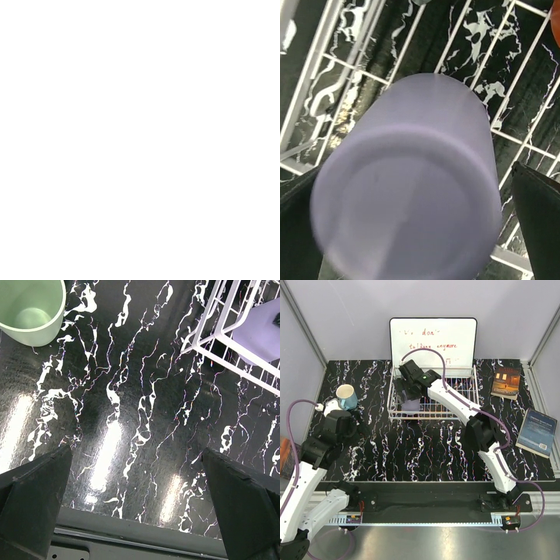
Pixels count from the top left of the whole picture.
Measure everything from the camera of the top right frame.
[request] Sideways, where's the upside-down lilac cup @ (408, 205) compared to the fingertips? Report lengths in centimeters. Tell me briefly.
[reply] 0.4cm left, more or less.
